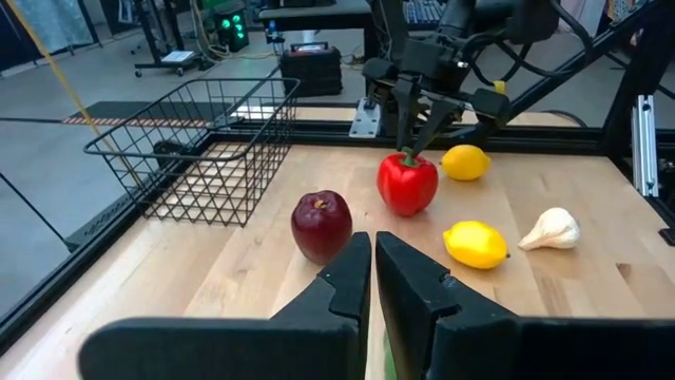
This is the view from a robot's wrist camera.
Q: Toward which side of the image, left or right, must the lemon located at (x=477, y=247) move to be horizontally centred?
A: Left
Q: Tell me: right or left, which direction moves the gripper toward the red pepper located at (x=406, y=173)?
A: Right
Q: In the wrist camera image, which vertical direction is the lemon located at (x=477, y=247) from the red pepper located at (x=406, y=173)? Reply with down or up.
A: Down
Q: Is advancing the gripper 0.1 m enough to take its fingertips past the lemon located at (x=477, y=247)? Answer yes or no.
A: No
